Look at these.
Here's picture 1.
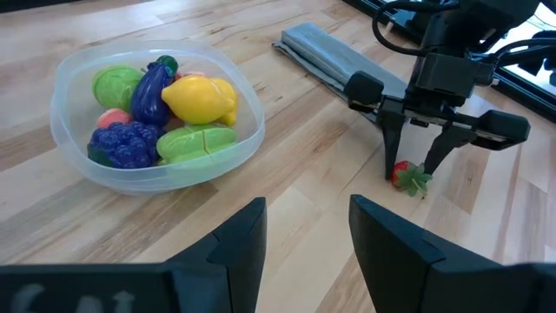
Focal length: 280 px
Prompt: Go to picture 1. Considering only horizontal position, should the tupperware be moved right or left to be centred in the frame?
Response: Right

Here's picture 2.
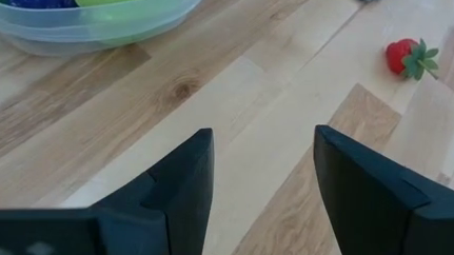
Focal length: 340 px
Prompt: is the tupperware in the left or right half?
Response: Left

